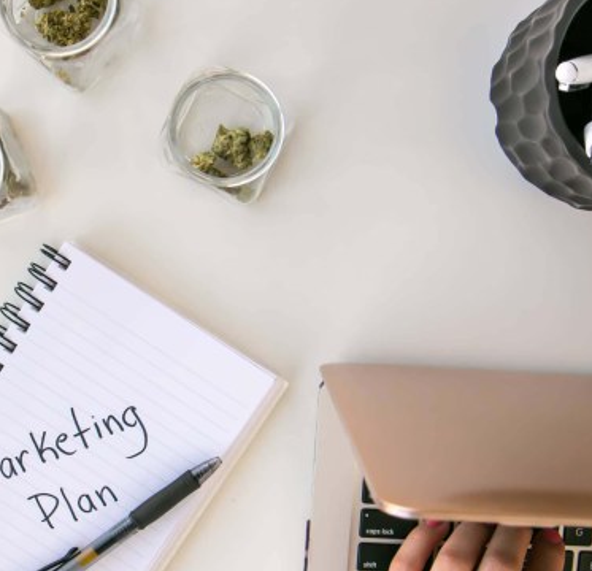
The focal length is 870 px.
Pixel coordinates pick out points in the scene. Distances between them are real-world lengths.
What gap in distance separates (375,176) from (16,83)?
28 cm

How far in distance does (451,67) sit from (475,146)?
0.06 meters

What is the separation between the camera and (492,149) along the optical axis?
26.1 inches

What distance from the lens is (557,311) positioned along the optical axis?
68 cm

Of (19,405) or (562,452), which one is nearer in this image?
(562,452)

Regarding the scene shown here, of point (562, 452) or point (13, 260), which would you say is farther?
point (13, 260)

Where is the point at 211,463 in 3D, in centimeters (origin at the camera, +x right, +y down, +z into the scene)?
(-6, 13, 64)

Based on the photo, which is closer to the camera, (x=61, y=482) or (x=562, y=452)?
(x=562, y=452)

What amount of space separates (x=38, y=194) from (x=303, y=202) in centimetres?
20

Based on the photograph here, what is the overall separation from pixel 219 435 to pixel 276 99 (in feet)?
0.83

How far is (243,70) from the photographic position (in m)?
0.64

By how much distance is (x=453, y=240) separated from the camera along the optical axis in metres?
0.67

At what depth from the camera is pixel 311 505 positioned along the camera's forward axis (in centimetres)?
65

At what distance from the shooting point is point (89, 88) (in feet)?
2.10

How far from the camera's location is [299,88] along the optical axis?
0.65 meters

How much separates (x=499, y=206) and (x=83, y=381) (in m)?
0.34

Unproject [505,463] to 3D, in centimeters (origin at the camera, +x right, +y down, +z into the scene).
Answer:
(12, 11, 52)

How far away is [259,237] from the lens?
0.65 meters

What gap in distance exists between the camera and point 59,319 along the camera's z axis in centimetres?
65

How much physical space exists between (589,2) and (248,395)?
0.35 meters

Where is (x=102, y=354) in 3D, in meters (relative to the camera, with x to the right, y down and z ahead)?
(-0.15, 0.05, 0.65)
